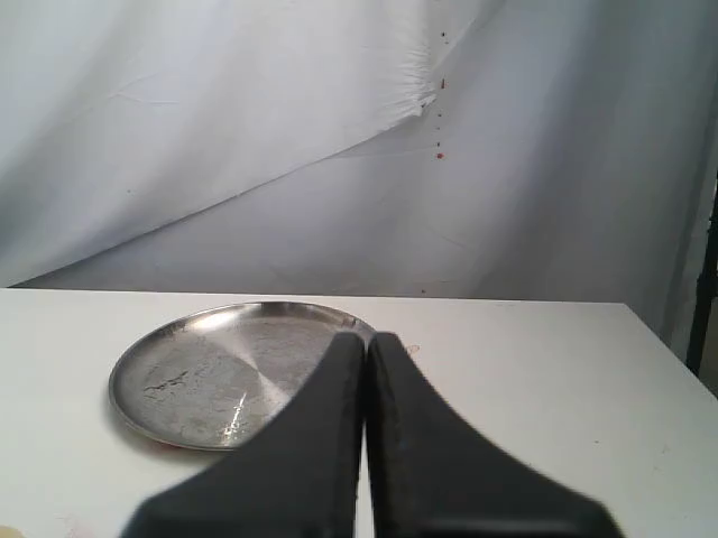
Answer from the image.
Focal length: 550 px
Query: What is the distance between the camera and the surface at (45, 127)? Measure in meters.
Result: Its depth is about 0.832 m.
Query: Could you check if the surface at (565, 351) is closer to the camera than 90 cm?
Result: Yes
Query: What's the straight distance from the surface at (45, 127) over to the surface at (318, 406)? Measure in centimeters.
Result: That's roughly 89.7 cm.
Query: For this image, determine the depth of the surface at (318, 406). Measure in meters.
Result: Roughly 0.089 m from the viewpoint.
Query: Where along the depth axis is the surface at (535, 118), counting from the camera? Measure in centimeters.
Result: The camera is 89.6 cm from the surface at (535, 118).
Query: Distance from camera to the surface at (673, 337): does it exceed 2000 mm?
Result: No
